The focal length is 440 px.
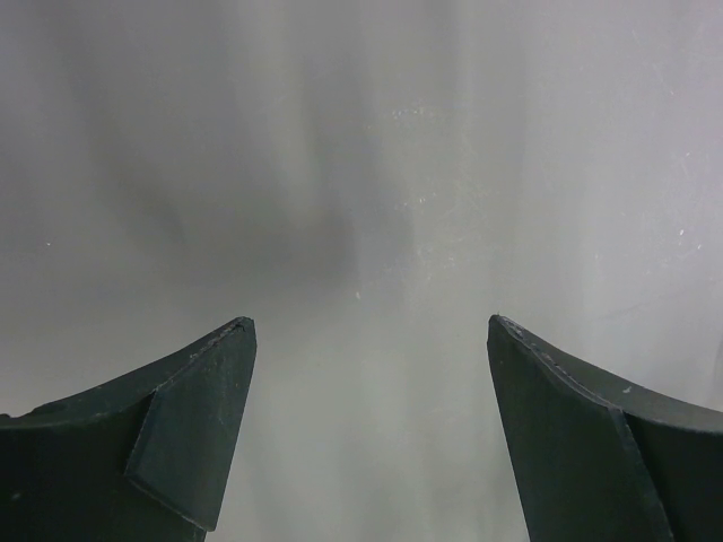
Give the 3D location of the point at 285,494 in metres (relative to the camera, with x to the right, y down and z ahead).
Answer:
(-0.040, 0.108, 0.214)

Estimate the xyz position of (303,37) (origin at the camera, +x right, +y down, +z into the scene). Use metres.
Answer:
(-0.022, -0.082, 0.153)

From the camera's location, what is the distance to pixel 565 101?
0.648ft

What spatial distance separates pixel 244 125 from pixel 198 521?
122mm

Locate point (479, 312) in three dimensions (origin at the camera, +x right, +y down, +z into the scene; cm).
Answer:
(5.6, 2.0, 21.9)

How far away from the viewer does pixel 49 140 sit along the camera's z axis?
0.14m

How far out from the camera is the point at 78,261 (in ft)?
0.49

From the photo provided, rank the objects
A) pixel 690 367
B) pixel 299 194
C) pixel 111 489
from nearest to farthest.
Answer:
pixel 111 489 → pixel 299 194 → pixel 690 367

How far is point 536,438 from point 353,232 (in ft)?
0.35

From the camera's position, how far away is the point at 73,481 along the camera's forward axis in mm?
61

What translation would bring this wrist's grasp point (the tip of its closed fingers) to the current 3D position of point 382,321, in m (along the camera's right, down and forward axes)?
(0.006, 0.003, 0.052)

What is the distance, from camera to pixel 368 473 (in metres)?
0.23

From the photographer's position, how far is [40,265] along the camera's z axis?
0.484 ft

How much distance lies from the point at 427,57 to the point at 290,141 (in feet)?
0.21

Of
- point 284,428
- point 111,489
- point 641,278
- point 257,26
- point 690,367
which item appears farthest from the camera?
point 690,367

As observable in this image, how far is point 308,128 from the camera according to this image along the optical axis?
0.16 m

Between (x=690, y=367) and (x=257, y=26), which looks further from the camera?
(x=690, y=367)

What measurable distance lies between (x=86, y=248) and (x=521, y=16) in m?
0.19

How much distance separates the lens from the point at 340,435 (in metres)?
0.21

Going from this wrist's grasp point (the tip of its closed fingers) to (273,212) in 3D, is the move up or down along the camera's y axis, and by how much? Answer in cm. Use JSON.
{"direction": "up", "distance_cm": 4.2}

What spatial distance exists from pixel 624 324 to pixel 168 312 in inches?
9.74

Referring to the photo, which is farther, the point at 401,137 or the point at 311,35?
the point at 401,137

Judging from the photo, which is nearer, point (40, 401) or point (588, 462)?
point (588, 462)

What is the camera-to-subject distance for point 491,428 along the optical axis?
250 millimetres

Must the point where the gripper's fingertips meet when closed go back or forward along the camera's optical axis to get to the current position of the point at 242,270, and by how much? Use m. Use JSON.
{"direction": "forward", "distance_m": 0.022}

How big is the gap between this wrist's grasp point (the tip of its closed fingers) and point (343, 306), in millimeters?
45

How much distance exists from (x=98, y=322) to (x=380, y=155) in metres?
0.12
